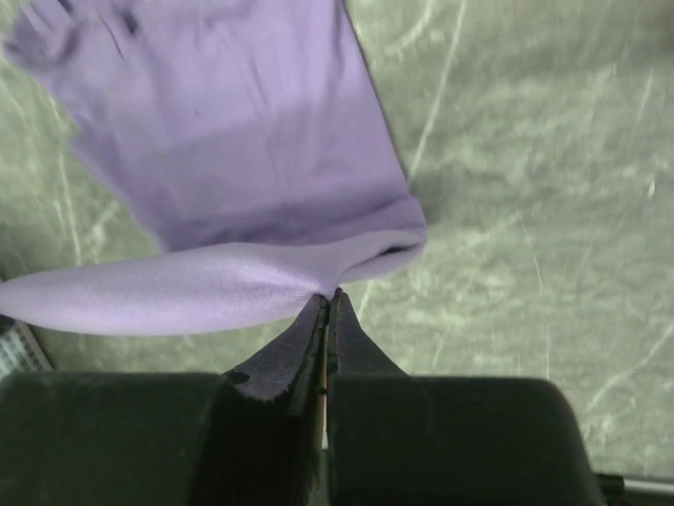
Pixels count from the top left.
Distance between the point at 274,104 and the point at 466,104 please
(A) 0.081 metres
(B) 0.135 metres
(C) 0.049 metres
(B)
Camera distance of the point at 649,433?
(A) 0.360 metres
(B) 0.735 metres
(A)
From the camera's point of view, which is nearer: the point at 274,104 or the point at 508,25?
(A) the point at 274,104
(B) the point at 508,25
(B)
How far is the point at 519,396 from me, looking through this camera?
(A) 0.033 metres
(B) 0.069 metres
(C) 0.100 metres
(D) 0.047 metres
(A)
